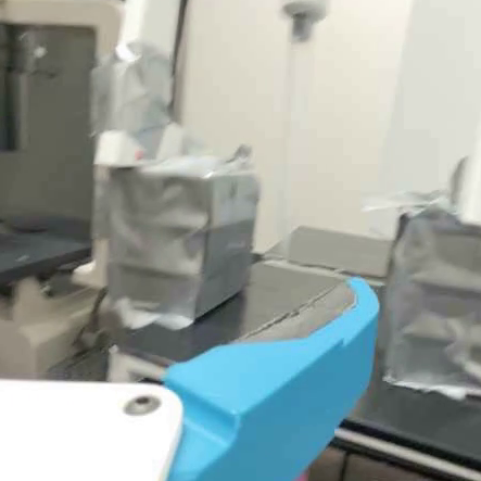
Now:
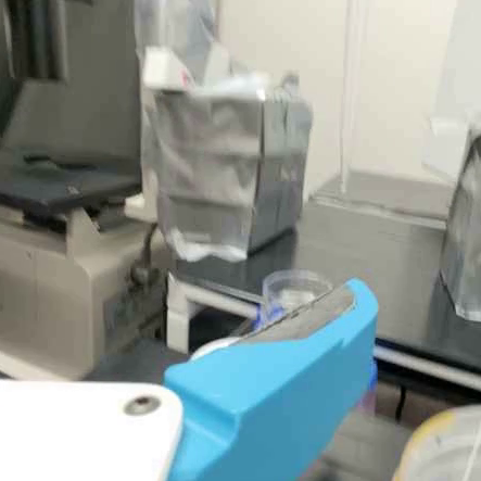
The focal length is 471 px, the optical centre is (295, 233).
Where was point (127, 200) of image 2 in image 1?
[76, 269]
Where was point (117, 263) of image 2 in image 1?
[64, 329]
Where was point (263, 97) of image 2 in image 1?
[211, 175]
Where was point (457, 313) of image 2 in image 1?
[386, 380]
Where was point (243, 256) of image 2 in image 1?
[189, 322]
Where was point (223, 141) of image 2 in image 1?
[172, 215]
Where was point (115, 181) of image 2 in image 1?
[65, 250]
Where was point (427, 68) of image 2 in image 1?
[378, 132]
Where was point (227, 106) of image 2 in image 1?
[177, 183]
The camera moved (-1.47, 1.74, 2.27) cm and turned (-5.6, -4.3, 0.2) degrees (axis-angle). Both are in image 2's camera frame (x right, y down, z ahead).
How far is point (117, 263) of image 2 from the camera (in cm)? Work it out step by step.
Match in image 1: (64, 329)
Lens distortion: small
With the camera's turn undone = (64, 329) rotated by (5.6, 4.3, -0.2) degrees = (110, 280)
Parallax in y = 280 - 263 = 17 px
Pixels from centre = 280 - 233 = 47 px
Depth = (focal length × move down - pixels from centre × move ahead) / parallax = (471 × 1.74 - 47 × 2.27) / 17 = (819.54 - 106.69) / 17 = 712.85 / 17 = 41.9 cm
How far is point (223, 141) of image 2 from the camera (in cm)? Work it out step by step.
Match in image 1: (172, 215)
Lens distortion: small
With the camera's turn undone = (172, 215) rotated by (5.6, 4.3, -0.2) degrees = (208, 170)
Parallax in y = 170 - 141 = 29 px
Pixels from centre = 170 - 233 = -63 px
Depth = (focal length × move down - pixels from centre × move ahead) / parallax = (471 × 1.74 - (-63) × 2.27) / 29 = (819.54 - (-143.01)) / 29 = 962.55 / 29 = 33.2 cm
